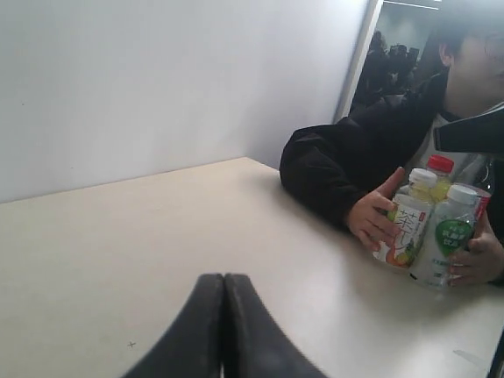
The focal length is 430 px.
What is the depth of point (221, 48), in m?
0.959
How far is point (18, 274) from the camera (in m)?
0.557
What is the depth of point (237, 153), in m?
1.172
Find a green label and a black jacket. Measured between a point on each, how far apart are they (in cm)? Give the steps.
Green label: pixel (453, 232), depth ≈ 64.5 cm
Black jacket: pixel (334, 164), depth ≈ 88.9 cm
Difference in the image plane ≈ 16.2 cm
Depth difference = 88.9 - 64.5 = 24.4 cm
Distance = sqrt(difference in the image plane^2 + depth difference^2) = sqrt(16.2^2 + 24.4^2) = 29.3 cm
